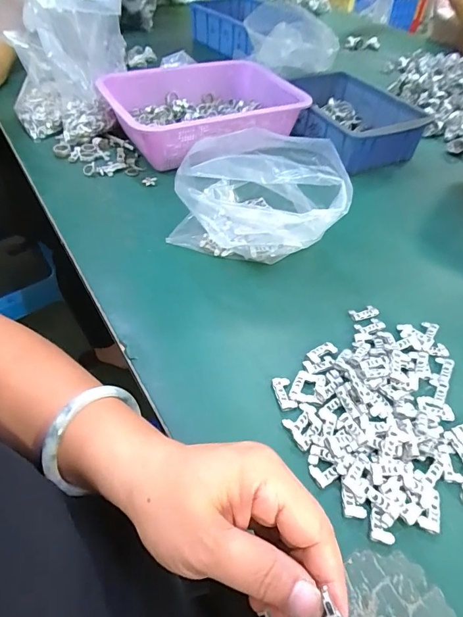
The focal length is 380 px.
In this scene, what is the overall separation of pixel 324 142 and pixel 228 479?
1.079 ft

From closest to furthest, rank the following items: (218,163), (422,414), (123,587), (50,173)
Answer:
(123,587) < (422,414) < (218,163) < (50,173)

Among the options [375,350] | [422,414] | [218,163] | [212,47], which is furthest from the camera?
[212,47]

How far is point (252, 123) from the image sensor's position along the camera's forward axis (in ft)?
1.901

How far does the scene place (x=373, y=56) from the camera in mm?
1100

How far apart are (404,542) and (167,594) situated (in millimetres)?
165

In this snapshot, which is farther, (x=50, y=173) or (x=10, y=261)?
(x=10, y=261)

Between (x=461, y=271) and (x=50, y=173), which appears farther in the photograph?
(x=50, y=173)

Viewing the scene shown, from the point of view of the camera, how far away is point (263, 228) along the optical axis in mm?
392

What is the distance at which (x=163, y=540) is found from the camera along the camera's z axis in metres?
0.173

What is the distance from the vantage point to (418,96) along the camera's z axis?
817mm

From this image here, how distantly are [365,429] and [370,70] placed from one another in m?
1.171

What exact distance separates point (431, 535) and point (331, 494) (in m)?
0.072

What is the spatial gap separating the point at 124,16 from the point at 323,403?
1.144 m

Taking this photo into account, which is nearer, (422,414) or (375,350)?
(422,414)

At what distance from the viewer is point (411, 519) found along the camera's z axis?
10.79 inches

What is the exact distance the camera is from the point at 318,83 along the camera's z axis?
2.449 ft

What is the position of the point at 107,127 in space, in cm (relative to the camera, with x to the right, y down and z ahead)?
(-20.1, -29.3, 62.2)

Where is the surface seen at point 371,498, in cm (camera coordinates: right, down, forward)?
(10.3, 14.0, 28.3)

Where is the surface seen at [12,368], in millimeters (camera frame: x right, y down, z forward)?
(-146, 40, 255)

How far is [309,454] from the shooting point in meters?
0.307

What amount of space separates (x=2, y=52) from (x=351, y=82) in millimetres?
630

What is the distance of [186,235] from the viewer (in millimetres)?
469
